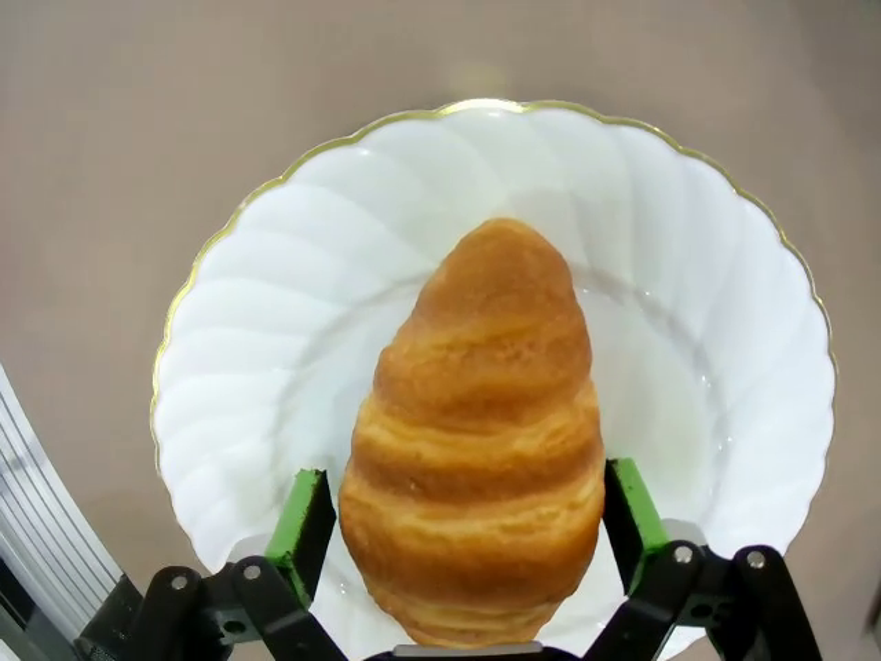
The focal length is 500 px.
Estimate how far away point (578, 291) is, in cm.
12.5
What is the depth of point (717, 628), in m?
0.09
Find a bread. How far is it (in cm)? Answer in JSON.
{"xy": [475, 415], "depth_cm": 10.1}
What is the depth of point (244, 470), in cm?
14.8
